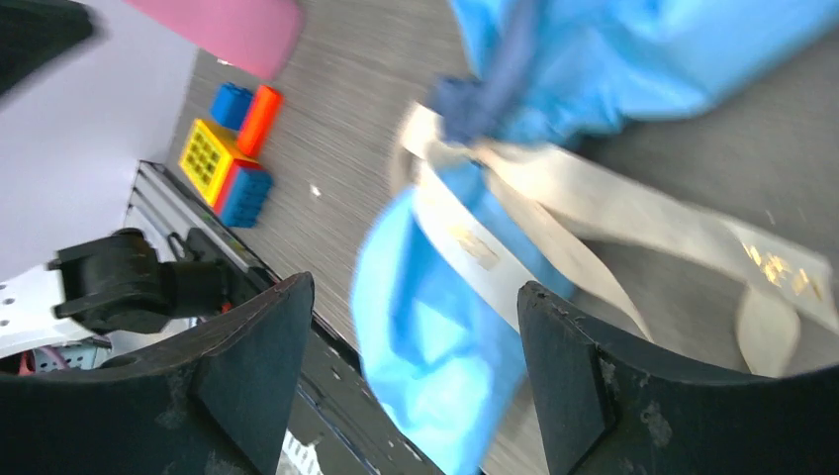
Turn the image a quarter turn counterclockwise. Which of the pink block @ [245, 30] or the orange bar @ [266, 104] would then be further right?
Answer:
the orange bar
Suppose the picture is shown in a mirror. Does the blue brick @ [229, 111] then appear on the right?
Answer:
yes
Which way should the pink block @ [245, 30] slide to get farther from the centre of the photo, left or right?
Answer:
left
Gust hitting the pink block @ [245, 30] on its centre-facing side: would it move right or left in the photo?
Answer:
left
